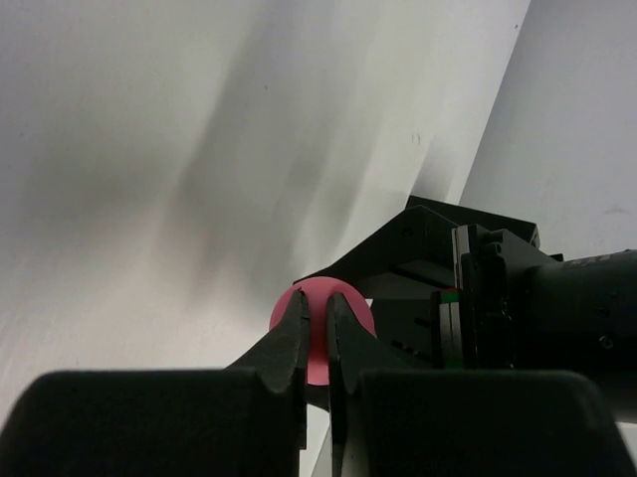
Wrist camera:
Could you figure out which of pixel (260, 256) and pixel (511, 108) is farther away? Pixel (511, 108)
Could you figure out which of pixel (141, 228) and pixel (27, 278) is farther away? Pixel (141, 228)
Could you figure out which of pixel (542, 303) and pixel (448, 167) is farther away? Pixel (448, 167)
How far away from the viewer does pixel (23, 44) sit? 0.128m
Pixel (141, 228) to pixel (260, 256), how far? 0.088m
